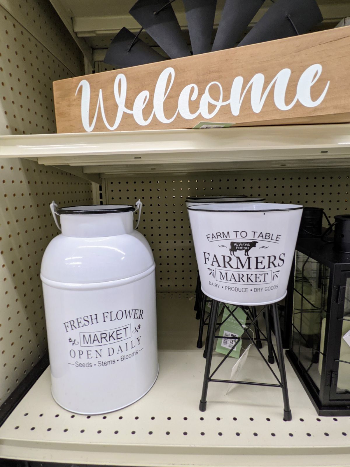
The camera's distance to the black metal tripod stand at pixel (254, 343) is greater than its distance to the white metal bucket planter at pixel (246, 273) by three inches.
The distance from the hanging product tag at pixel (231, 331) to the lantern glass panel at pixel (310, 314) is six inches.
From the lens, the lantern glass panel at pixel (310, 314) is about twenty-two inches away.
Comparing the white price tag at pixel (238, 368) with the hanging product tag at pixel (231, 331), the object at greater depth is the hanging product tag.
